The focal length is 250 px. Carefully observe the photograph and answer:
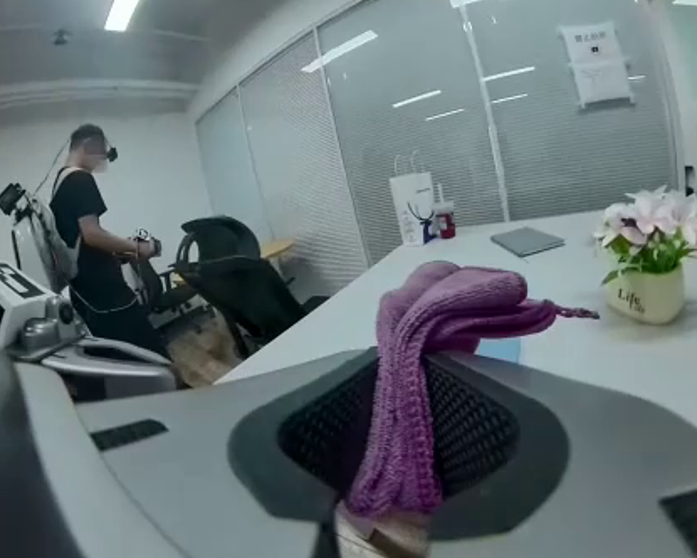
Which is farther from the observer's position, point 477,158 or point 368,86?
point 368,86

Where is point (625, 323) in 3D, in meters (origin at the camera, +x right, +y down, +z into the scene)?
(0.395, 0.089, 0.242)

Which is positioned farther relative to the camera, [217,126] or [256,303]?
[217,126]

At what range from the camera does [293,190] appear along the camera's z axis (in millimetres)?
2234

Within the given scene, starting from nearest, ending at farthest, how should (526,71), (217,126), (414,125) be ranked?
1. (526,71)
2. (414,125)
3. (217,126)

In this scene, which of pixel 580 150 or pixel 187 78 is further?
pixel 187 78

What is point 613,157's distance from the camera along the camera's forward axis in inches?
31.12

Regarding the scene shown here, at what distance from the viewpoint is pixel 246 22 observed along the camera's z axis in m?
1.828

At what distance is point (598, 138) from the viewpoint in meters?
0.801

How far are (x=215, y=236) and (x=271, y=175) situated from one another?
1.836 metres

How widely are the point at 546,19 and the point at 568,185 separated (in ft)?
3.252

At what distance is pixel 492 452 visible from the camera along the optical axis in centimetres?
6.4

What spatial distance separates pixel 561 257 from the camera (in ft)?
1.596

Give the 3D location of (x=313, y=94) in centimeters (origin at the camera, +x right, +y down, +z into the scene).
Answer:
(-34.6, -145.0, 174.1)

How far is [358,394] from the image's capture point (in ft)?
0.319

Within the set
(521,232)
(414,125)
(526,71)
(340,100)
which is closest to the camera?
(521,232)

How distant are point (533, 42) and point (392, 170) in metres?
1.209

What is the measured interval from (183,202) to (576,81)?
4.005 m

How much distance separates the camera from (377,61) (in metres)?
1.334

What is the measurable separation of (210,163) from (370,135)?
2347 millimetres

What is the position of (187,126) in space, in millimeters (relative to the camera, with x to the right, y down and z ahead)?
(-2265, -1894, 2868)

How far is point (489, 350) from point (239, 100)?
10.063 ft

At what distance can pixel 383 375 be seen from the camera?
0.345ft
